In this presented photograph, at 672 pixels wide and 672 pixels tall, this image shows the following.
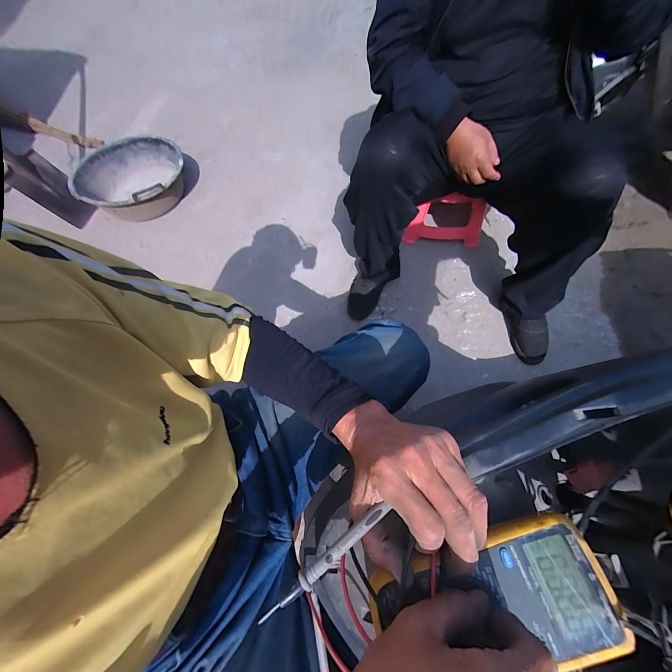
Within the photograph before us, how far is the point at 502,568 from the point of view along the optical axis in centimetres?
22.0

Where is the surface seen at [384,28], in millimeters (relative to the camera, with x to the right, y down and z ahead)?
(100, -628, 589)

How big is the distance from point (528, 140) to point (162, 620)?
3.486 feet

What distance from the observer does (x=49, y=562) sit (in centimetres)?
17.0

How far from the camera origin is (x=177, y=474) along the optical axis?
0.296 m

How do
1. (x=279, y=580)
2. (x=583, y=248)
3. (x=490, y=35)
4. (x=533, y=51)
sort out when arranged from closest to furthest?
(x=279, y=580) → (x=490, y=35) → (x=533, y=51) → (x=583, y=248)

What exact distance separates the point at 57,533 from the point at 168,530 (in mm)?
103

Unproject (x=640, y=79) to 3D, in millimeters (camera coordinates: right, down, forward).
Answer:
(1300, -1094, 1232)

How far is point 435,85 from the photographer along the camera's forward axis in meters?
0.606

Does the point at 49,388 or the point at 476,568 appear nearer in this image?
the point at 49,388

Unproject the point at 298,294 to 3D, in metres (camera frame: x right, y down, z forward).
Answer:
(-0.135, -0.151, 1.049)

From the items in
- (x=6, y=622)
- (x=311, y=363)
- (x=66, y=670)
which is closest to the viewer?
(x=6, y=622)

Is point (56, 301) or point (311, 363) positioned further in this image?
point (311, 363)

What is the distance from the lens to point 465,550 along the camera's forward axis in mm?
197

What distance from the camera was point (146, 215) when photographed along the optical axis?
1233 millimetres

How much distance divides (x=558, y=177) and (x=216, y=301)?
732mm

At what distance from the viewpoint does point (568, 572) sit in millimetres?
219

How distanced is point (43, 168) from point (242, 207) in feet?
2.597

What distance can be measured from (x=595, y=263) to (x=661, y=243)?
0.336m

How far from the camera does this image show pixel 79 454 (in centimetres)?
18.5

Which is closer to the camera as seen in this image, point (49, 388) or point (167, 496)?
point (49, 388)

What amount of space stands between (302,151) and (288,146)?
0.256ft

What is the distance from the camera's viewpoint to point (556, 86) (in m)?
0.659
